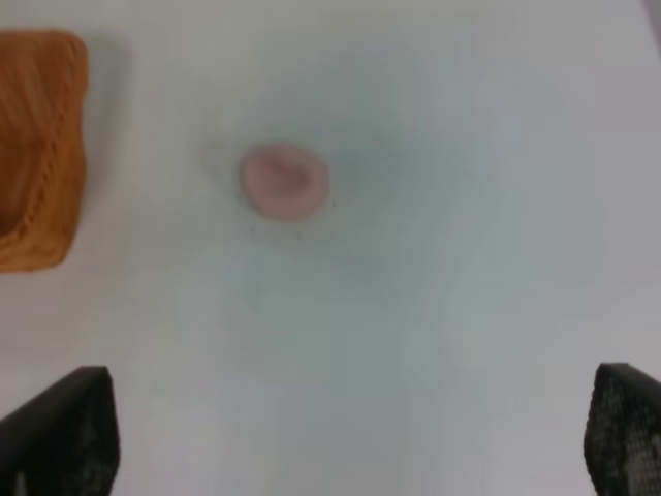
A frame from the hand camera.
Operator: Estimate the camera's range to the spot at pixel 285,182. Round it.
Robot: 0.47 m
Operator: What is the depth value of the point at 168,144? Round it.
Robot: 0.51 m
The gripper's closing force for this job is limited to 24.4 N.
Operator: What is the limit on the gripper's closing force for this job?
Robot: The closing force is limited to 24.4 N.
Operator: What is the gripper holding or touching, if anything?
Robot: Nothing, it's empty.
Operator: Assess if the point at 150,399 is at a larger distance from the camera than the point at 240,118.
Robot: no
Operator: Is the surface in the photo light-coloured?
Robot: Yes, it is.
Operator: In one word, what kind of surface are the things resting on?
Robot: Table
